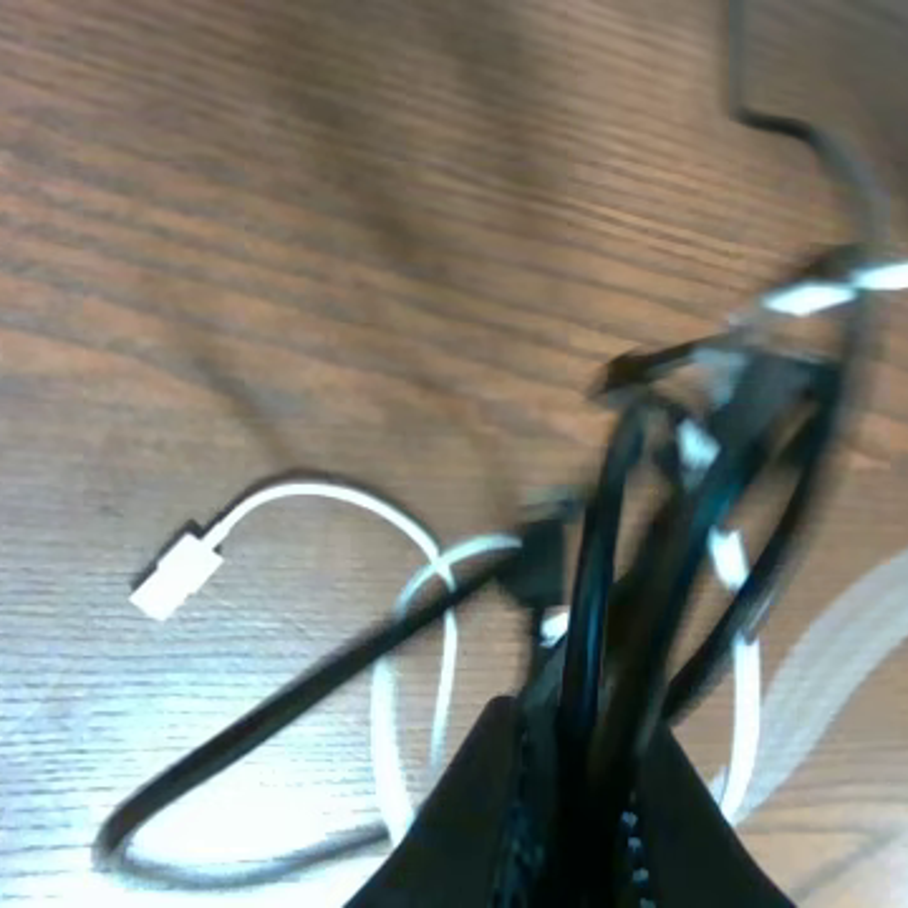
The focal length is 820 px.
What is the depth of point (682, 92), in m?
0.332
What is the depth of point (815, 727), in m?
0.381
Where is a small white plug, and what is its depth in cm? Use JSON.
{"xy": [190, 563], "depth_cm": 26.2}
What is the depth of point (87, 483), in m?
0.248
